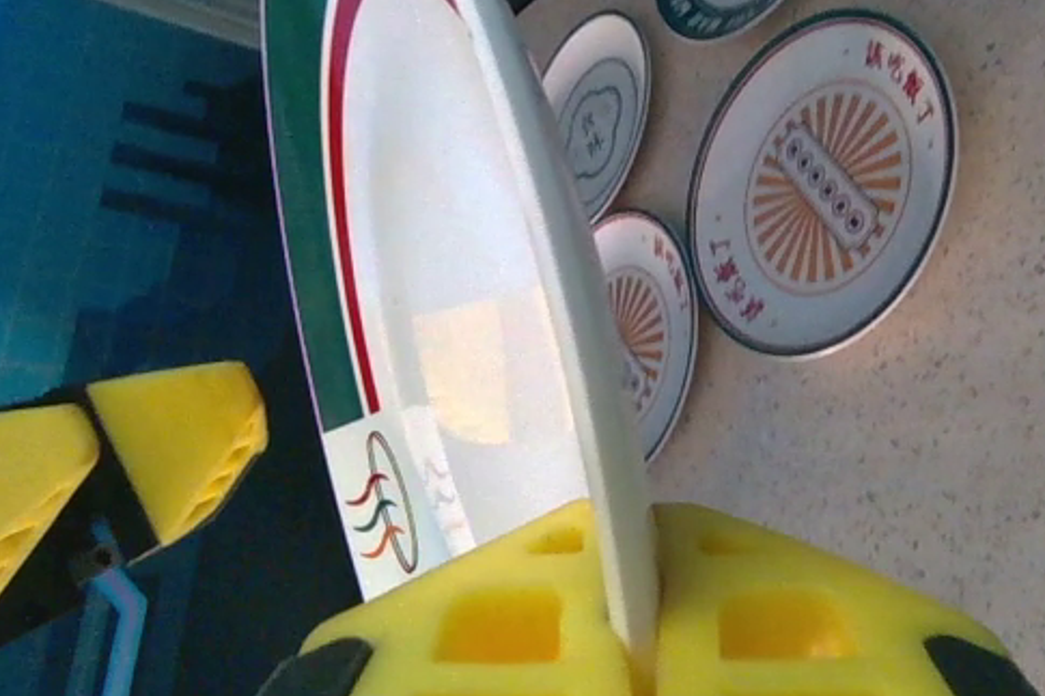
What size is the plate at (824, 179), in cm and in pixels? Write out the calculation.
Real size ~ 17.4 cm
Opposite edges: (762, 349), (883, 17)
Apparent size = sqrt((883 - 762)**2 + (349 - 17)**2) = 353 px
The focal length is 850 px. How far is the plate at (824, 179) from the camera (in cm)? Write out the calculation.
Distance = focal length * real size / apparent size = 850 * 17.4 / 353 = 41.9 cm
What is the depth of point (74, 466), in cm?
19.5
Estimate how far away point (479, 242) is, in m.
0.146
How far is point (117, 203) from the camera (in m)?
0.742
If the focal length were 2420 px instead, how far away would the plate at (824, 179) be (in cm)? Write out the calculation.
Distance = focal length * real size / apparent size = 2420 * 17.4 / 353 = 119.3 cm
